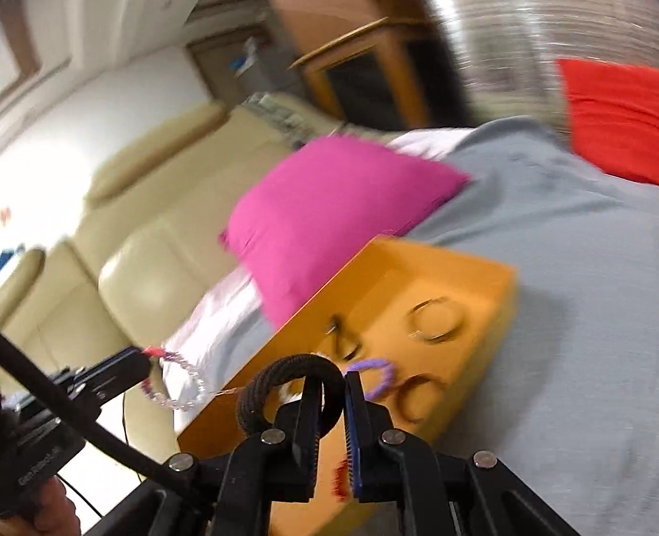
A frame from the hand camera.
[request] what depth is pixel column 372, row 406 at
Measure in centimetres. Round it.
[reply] Around 9 centimetres.
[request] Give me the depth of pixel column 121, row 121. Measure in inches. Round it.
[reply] It's 116 inches away.
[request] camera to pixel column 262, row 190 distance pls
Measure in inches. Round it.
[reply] About 22 inches.
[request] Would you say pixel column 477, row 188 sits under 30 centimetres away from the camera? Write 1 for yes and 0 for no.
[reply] 0
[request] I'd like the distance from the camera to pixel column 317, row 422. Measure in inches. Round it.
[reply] Pixel column 317, row 422 sits about 3 inches away.
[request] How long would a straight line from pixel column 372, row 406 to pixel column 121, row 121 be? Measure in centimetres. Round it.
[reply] 454 centimetres
